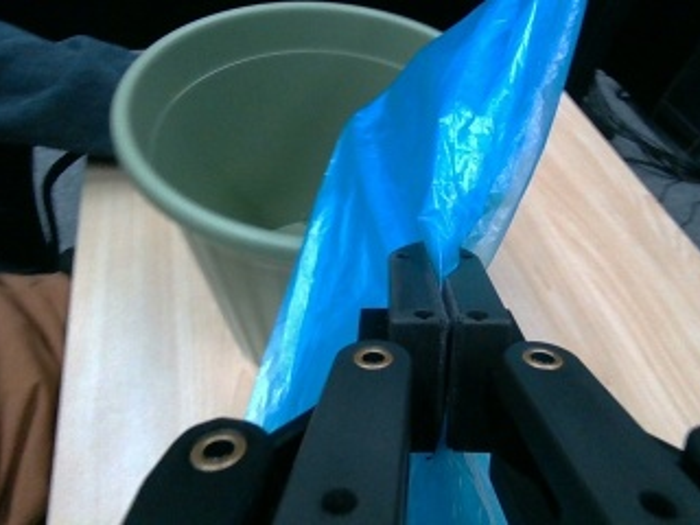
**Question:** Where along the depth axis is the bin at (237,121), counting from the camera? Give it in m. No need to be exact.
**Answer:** Close to 0.34 m.

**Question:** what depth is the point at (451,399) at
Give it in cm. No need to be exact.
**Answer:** About 8 cm.

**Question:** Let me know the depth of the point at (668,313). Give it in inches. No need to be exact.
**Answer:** It's 17 in away.

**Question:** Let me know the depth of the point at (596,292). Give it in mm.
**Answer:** 436 mm.

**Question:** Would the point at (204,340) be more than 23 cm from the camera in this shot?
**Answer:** yes

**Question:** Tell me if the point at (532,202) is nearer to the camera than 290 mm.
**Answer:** no

